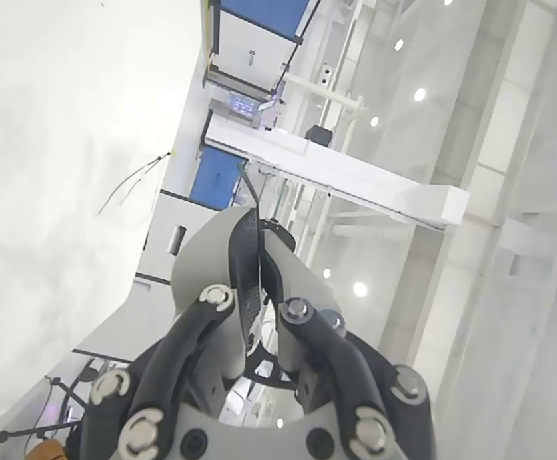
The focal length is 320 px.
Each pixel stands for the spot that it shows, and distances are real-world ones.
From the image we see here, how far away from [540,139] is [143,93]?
15.464ft

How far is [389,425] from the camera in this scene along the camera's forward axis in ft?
0.205

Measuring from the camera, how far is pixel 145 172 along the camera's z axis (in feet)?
1.661

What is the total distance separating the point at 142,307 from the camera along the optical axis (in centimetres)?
112.4

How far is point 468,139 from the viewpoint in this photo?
4.321 metres

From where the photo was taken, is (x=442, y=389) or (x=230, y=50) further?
(x=442, y=389)

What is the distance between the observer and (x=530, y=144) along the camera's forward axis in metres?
3.787

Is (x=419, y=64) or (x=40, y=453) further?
(x=419, y=64)

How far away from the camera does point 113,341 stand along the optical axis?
3.559 feet

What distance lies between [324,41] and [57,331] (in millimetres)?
6236

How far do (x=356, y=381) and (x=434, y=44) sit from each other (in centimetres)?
603.1

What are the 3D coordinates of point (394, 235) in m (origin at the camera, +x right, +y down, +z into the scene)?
(1.742, 0.075, 4.665)

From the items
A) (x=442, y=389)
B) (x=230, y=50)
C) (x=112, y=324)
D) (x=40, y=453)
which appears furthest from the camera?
(x=442, y=389)

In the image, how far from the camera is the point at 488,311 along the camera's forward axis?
144.68 inches

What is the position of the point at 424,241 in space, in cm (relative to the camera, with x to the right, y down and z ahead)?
(203.6, 16.2, 435.8)

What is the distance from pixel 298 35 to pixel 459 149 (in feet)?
9.351

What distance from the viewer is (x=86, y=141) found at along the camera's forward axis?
0.901 feet
